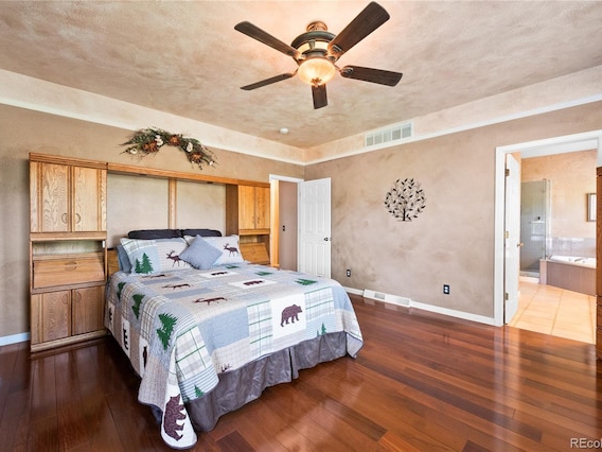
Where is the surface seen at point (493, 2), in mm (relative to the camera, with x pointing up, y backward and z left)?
(1499, -1905, -1292)

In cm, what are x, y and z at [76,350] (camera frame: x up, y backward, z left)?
(-120, -271, 215)

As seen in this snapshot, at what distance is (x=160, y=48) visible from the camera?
2398 millimetres

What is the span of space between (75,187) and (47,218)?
385mm

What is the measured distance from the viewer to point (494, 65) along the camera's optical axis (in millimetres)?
2660

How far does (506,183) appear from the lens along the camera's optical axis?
11.1 ft

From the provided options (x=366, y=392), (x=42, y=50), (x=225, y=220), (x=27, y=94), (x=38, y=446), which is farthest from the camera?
(x=225, y=220)

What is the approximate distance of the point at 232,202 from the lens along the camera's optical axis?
443cm

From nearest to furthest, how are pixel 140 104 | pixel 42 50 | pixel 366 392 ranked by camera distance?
pixel 366 392
pixel 42 50
pixel 140 104

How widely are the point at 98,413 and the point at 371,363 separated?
2030 millimetres

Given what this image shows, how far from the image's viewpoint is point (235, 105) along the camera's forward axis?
354 centimetres

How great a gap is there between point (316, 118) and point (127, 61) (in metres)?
2.27

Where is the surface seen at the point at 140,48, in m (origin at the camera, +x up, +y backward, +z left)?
(1.51, -2.40, 1.36)

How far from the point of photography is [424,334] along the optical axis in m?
3.10

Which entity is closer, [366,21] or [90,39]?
[366,21]

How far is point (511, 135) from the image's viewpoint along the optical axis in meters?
3.24

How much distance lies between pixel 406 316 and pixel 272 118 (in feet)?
10.6

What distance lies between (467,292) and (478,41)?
108 inches

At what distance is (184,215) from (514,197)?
4462 mm

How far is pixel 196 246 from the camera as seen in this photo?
11.0 ft

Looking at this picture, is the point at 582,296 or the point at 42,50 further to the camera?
the point at 582,296

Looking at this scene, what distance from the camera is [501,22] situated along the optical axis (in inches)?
82.4

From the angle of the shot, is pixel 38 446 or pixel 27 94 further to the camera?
pixel 27 94
